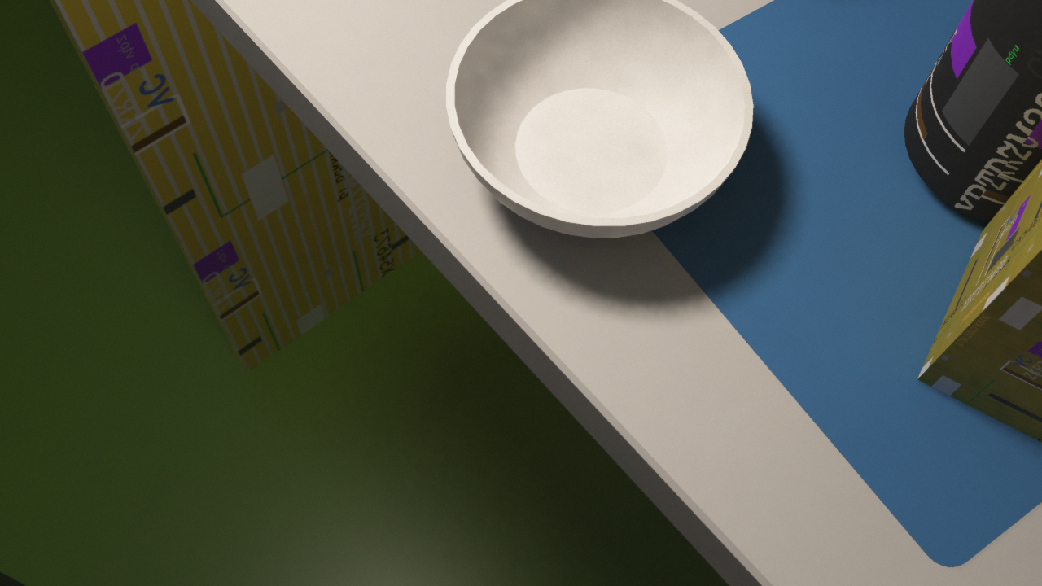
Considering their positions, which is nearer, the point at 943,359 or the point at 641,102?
the point at 943,359

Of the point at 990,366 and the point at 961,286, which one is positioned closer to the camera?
the point at 990,366

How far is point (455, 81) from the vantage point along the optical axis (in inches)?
14.48

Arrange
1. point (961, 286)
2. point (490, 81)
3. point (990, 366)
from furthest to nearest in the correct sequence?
1. point (490, 81)
2. point (961, 286)
3. point (990, 366)

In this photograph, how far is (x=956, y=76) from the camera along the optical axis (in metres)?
0.356

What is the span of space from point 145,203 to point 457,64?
1180 mm

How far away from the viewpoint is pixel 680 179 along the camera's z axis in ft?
1.262

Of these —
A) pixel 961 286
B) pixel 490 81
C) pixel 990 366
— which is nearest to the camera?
pixel 990 366

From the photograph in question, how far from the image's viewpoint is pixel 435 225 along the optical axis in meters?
0.383

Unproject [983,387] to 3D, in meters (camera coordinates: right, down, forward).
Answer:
(0.153, 0.031, 0.342)

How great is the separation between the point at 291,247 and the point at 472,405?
31.0 centimetres

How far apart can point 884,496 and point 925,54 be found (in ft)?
0.635

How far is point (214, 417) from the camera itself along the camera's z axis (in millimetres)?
1298

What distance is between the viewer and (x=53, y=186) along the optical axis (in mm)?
1447

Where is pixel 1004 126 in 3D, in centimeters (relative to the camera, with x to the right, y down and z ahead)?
(16.1, -5.6, 34.4)

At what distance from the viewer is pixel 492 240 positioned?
381 mm

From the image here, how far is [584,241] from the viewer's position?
1.253 feet

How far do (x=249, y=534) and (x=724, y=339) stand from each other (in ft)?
3.249

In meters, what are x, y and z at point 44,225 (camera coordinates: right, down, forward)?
(-0.655, -0.093, 1.418)

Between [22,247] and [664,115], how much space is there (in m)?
1.239

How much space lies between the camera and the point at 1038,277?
28.8cm

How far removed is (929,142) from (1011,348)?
95 millimetres
